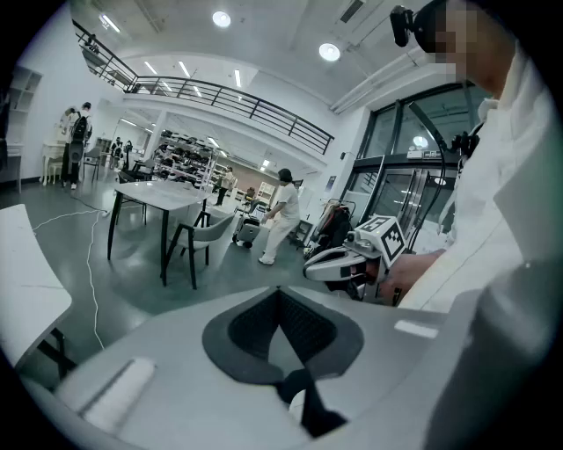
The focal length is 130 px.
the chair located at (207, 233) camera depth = 1.07 meters
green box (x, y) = not in this picture
